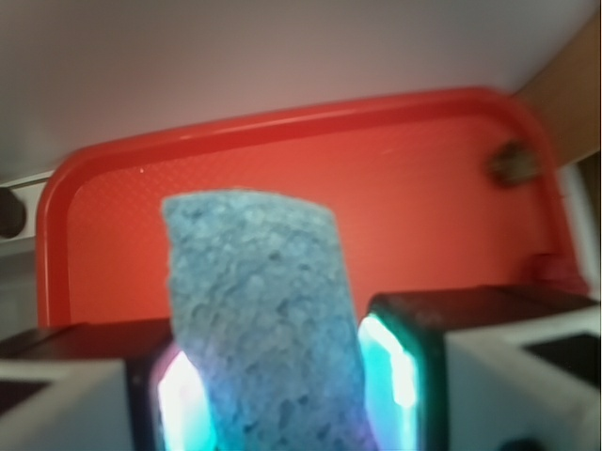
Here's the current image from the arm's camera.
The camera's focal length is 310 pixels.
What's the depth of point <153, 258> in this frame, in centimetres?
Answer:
23.4 centimetres
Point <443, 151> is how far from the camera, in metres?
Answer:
0.251 metres
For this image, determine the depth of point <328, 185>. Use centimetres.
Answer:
24.6 centimetres
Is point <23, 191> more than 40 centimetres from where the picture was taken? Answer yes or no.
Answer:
no
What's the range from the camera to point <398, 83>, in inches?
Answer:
9.3 inches
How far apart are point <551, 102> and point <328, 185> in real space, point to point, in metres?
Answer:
0.187 metres
